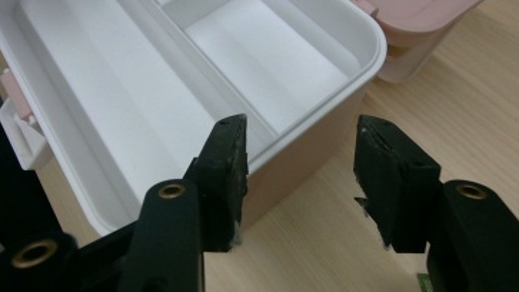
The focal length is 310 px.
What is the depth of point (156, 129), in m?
0.167
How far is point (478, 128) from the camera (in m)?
0.268
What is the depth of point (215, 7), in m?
0.199
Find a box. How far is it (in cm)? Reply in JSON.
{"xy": [157, 39], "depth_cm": 19.1}
